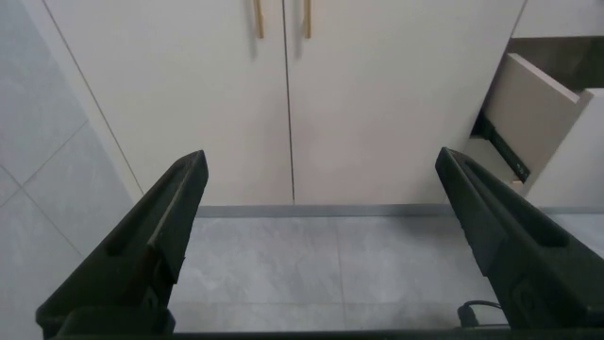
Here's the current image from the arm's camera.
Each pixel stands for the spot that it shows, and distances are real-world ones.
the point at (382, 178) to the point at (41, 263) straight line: 74 cm
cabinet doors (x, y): (359, 94)
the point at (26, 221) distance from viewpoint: 51 cm
